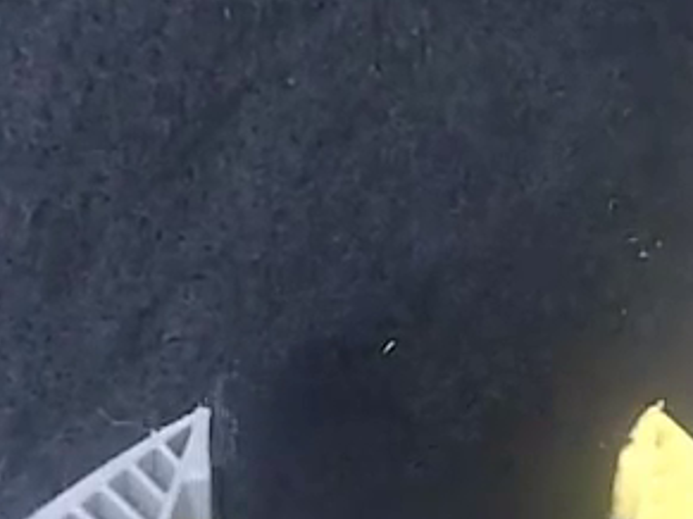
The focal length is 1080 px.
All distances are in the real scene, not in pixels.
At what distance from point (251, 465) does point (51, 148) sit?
0.158 ft

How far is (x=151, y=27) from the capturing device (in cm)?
13.6

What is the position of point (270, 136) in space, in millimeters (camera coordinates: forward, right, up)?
(138, -10, 16)

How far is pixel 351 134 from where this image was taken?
0.139 metres

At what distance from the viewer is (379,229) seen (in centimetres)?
14.0

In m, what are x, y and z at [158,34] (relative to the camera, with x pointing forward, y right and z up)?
(0.136, -0.024, 0.028)

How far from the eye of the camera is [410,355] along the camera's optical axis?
0.465 ft

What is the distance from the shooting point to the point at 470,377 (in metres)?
0.142

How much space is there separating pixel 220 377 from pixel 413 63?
47 mm

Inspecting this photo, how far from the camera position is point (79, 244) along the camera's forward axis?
13.8 centimetres

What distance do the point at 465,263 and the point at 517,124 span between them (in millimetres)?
19

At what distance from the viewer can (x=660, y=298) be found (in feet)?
0.469

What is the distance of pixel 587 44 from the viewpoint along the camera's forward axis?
13.9 centimetres

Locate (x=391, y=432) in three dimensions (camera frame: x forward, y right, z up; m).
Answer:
(0.142, 0.006, -0.023)

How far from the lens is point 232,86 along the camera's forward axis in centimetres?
13.7

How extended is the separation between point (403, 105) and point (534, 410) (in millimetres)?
44

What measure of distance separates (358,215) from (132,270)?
0.098 feet
